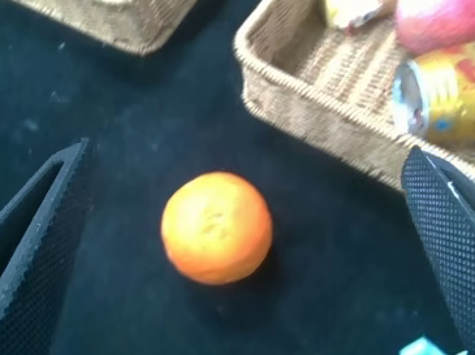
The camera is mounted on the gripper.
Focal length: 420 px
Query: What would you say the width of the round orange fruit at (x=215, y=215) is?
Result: approx. 6.8 centimetres
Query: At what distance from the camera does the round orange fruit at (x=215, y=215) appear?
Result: approx. 25.3 centimetres
